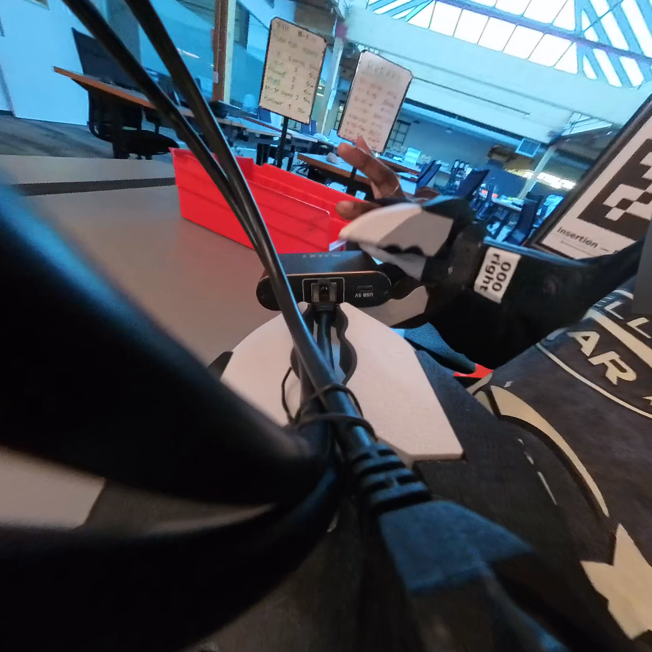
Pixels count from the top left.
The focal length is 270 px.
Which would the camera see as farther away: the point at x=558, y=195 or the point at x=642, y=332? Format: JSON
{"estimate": "point at x=558, y=195"}
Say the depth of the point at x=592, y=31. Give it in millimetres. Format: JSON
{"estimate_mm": 4127}
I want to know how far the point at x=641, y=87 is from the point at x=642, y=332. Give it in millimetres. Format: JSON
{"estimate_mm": 7396}
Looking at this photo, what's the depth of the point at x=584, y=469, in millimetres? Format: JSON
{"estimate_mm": 144}
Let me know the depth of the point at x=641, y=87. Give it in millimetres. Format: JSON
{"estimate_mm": 4328}
